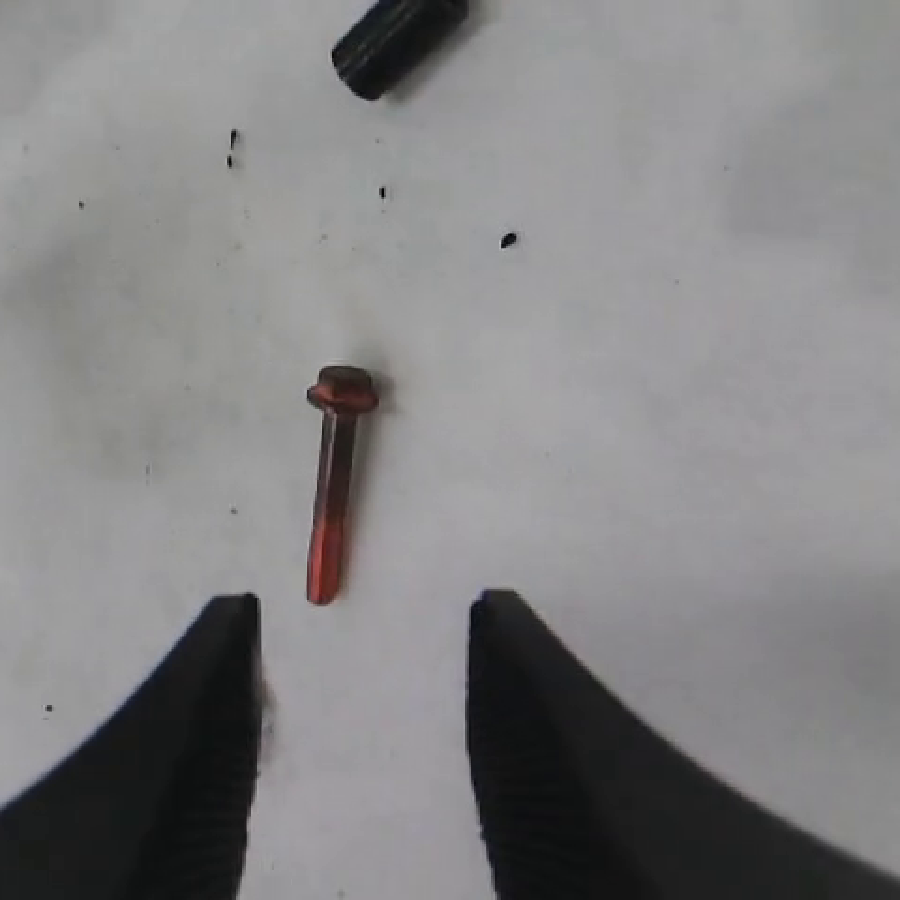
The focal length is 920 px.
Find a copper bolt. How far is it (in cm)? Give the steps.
Location: (334, 488)
Edge pixels: (343, 366), (343, 584)
Span in the image = 584 - 366 = 218 px
Actual span: about 6.9 cm
Depth = focal length * actual span / span in the image = 920 * 6.9 / 218 = 29.1 cm
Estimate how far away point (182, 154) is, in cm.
31.4
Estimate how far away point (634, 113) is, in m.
0.221
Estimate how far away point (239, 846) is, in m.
0.107
